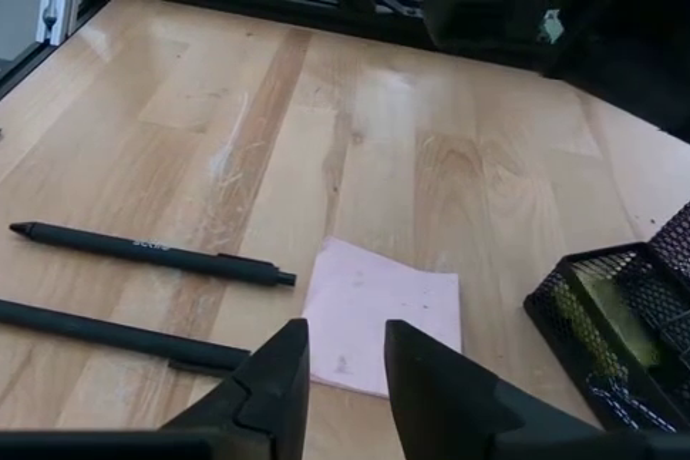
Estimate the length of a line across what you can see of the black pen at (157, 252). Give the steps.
Actual span ≈ 14.5 cm
Edge pixels: (10, 225), (294, 278)
Span in pixels = sqrt((294 - 10)^2 + (278 - 225)^2) = 289 px
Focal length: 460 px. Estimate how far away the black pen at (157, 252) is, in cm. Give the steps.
Depth = focal length * actual span / span in pixels = 460 * 14.5 / 289 = 23.1 cm
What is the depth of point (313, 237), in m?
0.255
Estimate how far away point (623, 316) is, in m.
0.228
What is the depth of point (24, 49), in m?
0.337
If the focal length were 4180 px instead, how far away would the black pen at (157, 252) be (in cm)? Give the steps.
Depth = focal length * actual span / span in pixels = 4180 * 14.5 / 289 = 209.7 cm
